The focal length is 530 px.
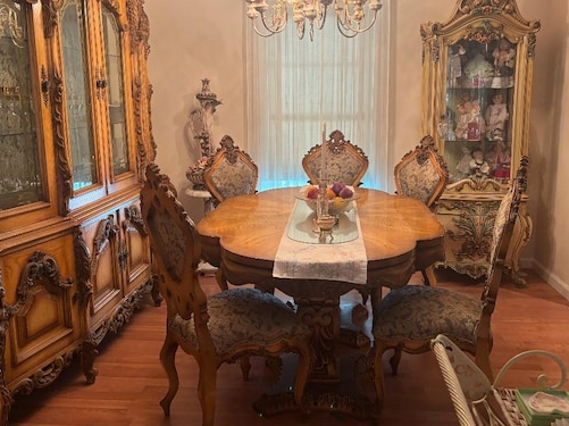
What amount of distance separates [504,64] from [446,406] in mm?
2592

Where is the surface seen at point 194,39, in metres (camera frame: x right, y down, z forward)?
(-0.74, -1.44, 4.34)

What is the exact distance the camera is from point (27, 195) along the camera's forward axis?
7.88 feet

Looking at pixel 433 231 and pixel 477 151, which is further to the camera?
pixel 477 151

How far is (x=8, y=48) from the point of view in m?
2.28

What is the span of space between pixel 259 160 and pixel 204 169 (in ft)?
3.46

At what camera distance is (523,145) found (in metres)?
3.86

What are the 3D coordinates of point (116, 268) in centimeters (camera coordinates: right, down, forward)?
(-96, 32, 305)

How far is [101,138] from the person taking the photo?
2932 millimetres

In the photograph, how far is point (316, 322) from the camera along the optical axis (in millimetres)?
2285

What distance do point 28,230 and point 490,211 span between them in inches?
121

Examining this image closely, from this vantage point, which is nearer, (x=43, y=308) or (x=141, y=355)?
(x=43, y=308)

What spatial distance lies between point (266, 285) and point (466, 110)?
8.53ft

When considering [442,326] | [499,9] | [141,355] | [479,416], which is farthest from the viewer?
[499,9]

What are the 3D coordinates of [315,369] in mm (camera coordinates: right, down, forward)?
(146, 740, 2542)

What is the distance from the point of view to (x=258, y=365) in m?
2.87

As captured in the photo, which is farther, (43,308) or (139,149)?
(139,149)

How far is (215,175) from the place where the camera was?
11.4 feet

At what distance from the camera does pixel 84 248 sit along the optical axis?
2633mm

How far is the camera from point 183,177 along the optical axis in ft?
15.0

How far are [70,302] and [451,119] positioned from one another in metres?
2.95

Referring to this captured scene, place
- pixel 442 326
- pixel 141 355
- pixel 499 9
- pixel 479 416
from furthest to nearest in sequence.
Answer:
pixel 499 9 → pixel 141 355 → pixel 442 326 → pixel 479 416

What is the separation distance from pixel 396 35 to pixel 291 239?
2.54 m
